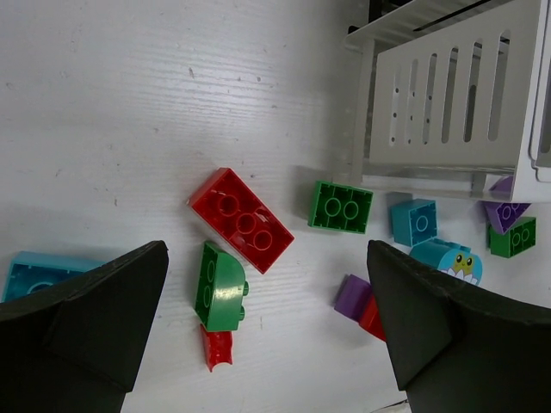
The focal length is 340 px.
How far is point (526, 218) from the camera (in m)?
0.35
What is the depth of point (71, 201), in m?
0.18
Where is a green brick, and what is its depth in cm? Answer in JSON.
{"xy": [341, 206], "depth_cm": 23.8}
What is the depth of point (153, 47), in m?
0.19
